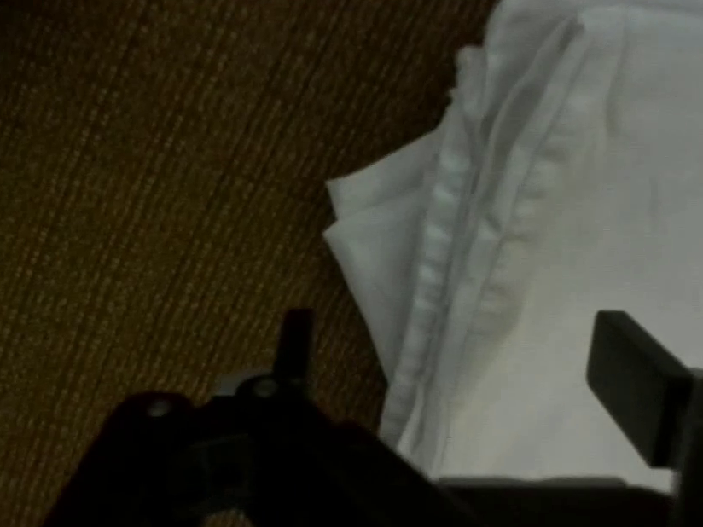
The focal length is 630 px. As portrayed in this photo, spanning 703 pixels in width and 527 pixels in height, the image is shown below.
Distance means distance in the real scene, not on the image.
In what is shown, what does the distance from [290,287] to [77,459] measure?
9.9 cm

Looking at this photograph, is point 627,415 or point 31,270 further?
point 31,270

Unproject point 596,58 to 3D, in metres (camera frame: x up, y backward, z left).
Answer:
(0.045, -0.140, -0.054)

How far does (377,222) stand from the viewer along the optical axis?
188 mm

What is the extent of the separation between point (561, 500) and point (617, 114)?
9.9cm

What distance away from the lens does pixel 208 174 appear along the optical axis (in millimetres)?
195

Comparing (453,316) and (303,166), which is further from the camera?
(303,166)

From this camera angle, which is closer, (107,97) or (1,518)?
(107,97)

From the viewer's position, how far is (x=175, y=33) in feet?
0.611

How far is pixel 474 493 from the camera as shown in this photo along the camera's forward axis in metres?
0.092

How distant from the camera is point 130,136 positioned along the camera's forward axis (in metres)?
0.192

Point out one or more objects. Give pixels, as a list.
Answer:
- white towel (689,220)

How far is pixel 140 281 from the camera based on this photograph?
0.202 m

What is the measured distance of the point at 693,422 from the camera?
10.4 centimetres

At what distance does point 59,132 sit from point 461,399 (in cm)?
14.7

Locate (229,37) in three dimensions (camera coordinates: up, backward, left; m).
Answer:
(0.067, -0.187, 0.037)

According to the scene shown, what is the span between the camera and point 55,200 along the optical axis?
197 millimetres

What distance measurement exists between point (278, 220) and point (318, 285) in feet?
0.082
